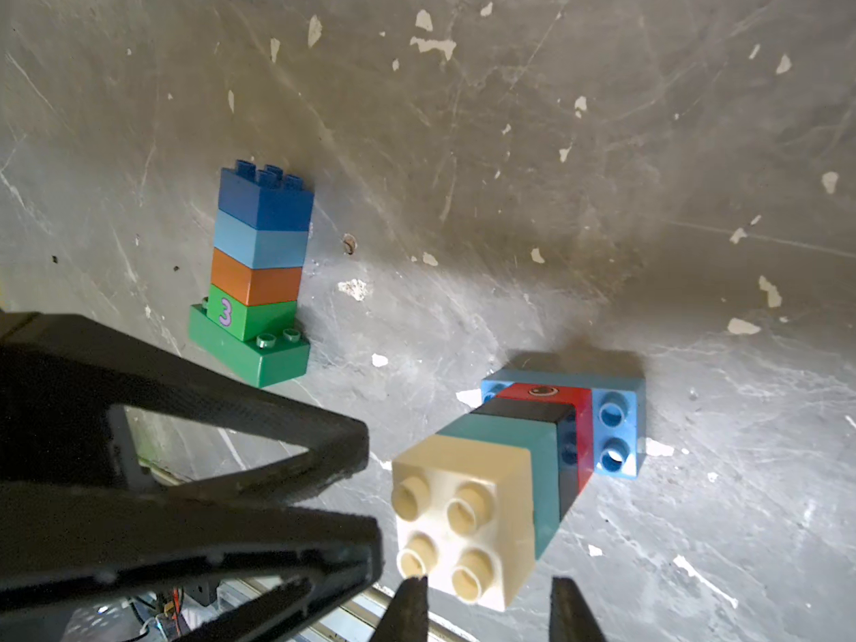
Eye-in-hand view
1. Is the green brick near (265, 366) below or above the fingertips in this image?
The green brick near (265, 366) appears above the fingertips in the image.
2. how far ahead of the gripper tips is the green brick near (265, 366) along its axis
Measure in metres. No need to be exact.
Estimated 0.15 m.
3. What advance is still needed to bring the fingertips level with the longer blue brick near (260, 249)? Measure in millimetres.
Something like 162 mm.
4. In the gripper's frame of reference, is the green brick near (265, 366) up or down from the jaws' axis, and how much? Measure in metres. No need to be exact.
It's 0.03 m down.
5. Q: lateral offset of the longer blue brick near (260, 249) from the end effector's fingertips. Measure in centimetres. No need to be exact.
I'd say 11 cm to the left.
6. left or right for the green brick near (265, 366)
It's left for the green brick near (265, 366).
